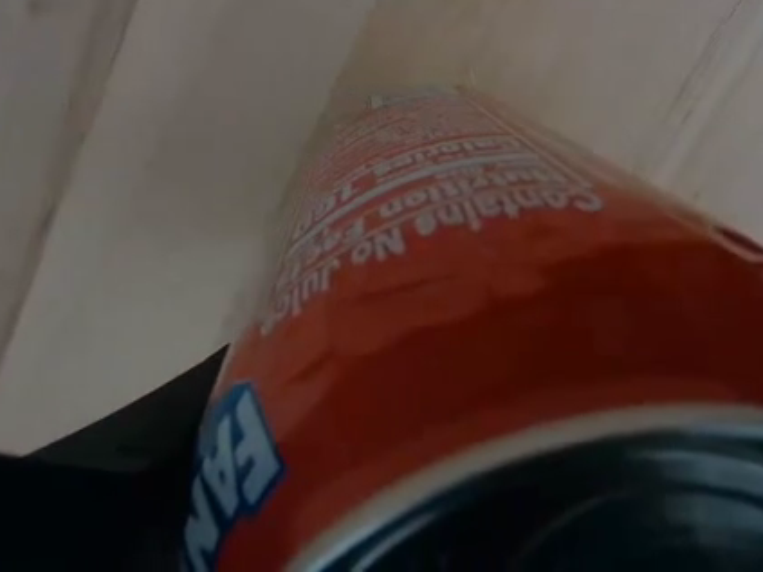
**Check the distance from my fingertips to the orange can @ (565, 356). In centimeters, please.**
6.4

